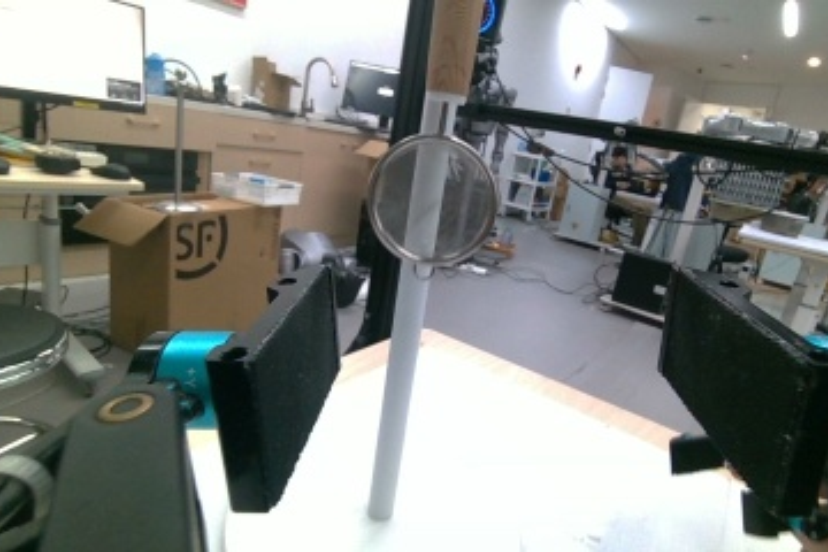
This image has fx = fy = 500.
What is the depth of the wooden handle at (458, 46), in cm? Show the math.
Physical size: about 2.4 cm
Opposite edges: (430, 43), (476, 48)
Size in pixels = sqrt((476 - 430)^2 + (48 - 43)^2) = 46 px
Distance from the camera = focal length * physical size / size in pixels = 500 * 2.4 / 46 = 26.1 cm
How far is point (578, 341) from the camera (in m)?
2.586
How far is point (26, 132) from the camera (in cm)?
151.4
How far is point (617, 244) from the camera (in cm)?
496.1
